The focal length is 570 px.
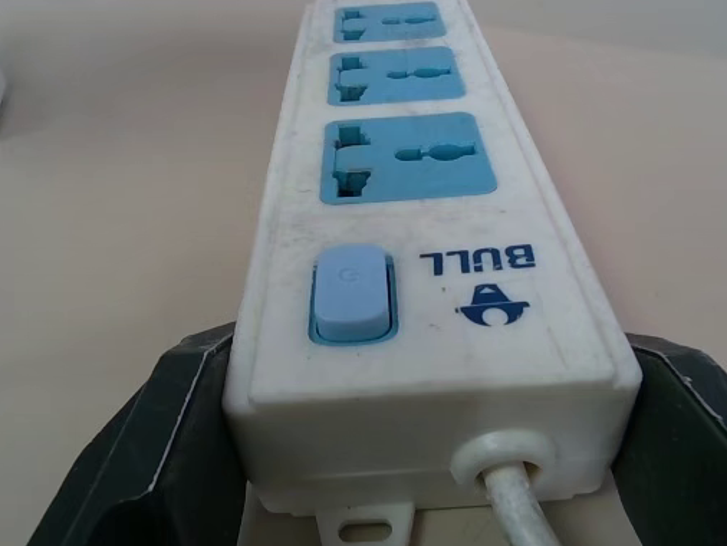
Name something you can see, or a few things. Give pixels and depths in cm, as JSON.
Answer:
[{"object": "blue switch", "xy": [352, 292], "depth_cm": 7.8}]

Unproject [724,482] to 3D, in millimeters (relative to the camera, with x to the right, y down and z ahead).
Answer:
(40, 23, 61)

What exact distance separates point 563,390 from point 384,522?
0.037 m

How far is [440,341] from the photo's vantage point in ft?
0.246

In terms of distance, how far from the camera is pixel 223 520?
0.069 metres

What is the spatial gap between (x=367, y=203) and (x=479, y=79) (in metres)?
0.058

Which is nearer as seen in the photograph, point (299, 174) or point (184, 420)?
point (184, 420)

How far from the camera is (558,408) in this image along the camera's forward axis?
72 mm

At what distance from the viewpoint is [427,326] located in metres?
0.077

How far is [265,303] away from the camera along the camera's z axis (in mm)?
82

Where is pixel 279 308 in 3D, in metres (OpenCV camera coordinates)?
(-0.012, 0.005, 0.081)

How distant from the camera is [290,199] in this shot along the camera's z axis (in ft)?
0.336

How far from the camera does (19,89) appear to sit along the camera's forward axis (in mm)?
223

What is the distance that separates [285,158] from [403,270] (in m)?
0.042

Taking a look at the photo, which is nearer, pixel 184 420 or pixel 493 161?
pixel 184 420

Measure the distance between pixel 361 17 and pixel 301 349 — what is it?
0.129 metres

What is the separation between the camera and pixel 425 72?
14.2 centimetres
